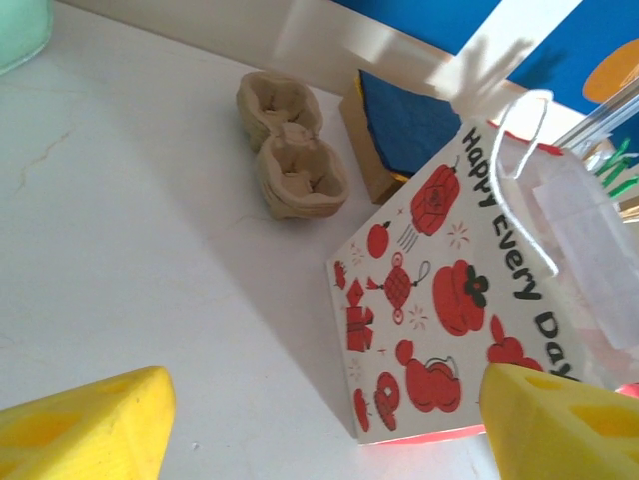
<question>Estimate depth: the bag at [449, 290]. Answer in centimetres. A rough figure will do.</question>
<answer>Maybe 31 centimetres.</answer>
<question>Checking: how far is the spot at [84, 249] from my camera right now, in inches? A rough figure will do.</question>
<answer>I'd estimate 15 inches.</answer>
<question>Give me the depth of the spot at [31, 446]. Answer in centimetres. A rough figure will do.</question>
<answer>Around 6 centimetres.</answer>
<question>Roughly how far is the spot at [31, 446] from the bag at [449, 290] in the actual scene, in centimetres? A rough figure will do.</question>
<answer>Best guess: 29 centimetres.</answer>
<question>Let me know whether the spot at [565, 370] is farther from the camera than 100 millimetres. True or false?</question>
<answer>true</answer>
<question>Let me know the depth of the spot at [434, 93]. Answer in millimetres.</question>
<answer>Its depth is about 753 millimetres.</answer>
